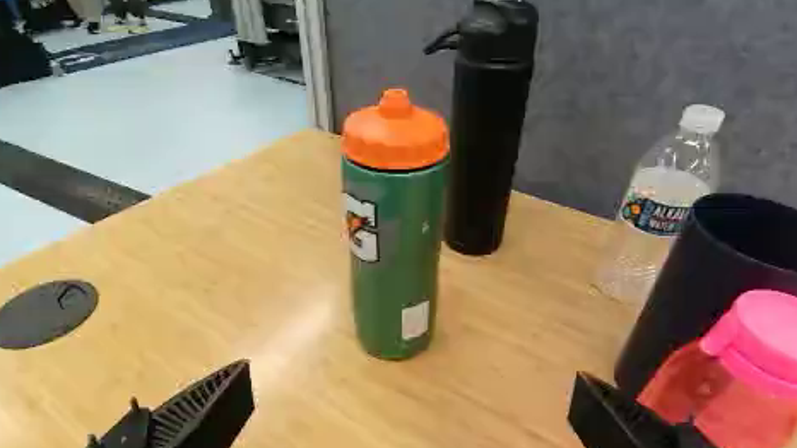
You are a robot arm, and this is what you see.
With the camera looking straight north, which compass direction, west or east, leads from the tall black bottle located at 491,38 toward the red bottle located at 746,380?
east
Starting at the middle of the photo, does the path to the dark cup-like container located at 715,264 head towards or away from the left border?
away from
Is a rightward move in the image the correct choice for getting from the tall black bottle located at 491,38 to the red bottle located at 746,380?
yes
If a loop walks image rows from top to bottom, which of the red bottle located at 746,380 or the green bottle located at 392,141 does it hit last?
the red bottle
